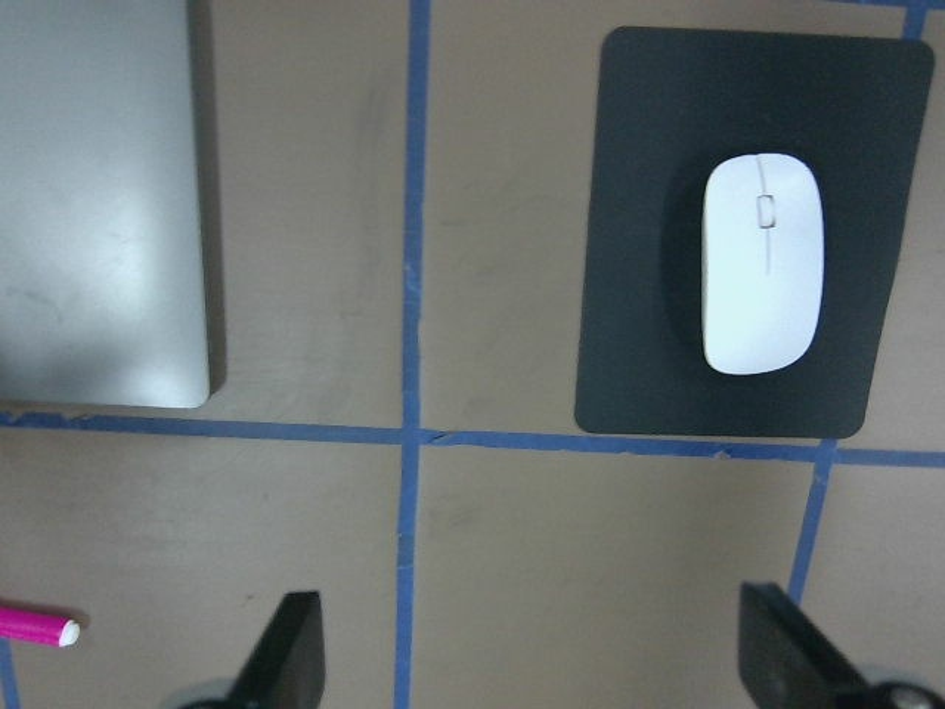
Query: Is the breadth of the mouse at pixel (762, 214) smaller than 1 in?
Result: nope
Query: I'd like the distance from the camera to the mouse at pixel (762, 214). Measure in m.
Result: It's 0.330 m away.
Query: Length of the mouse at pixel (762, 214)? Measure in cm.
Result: Somewhere around 11.0 cm.
